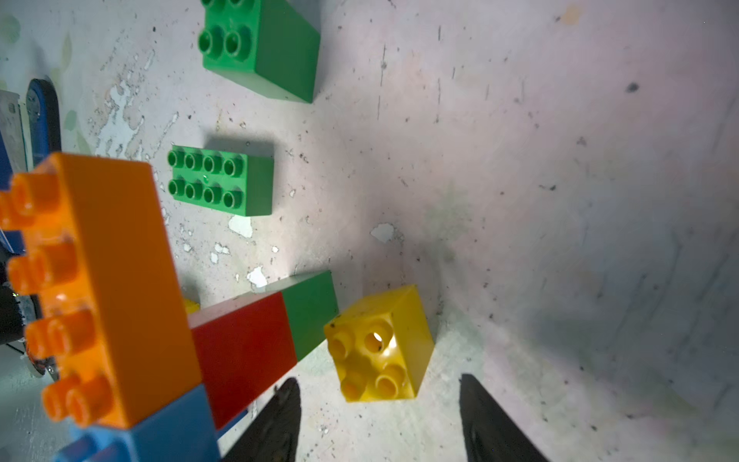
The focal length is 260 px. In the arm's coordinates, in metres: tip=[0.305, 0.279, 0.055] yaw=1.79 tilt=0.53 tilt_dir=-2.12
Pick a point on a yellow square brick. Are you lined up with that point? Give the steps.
Yellow square brick: pixel (380, 347)
Spot straight below the gripper: (379, 380)
Error right in the picture ≈ 0.001 m
Error up in the picture ≈ 0.013 m
Picture right, in the arm's axes = (cos(yaw), sin(yaw)) = (cos(1.79), sin(1.79)) = (-0.217, 0.976)
Picture up, in the arm's axes = (-sin(yaw), cos(yaw)) = (-0.976, -0.217)
Move = error right × picture right + error up × picture up = 0.001 × (-0.217, 0.976) + 0.013 × (-0.976, -0.217) = (-0.013, -0.002) m
Goal = tip + move = (0.305, 0.279) + (-0.013, -0.002) = (0.292, 0.277) m
Distance to move = √((-0.013)² + (-0.002)²) = 0.013 m
Lined up (within 0.02 m)? 0.013 < 0.02, so yes
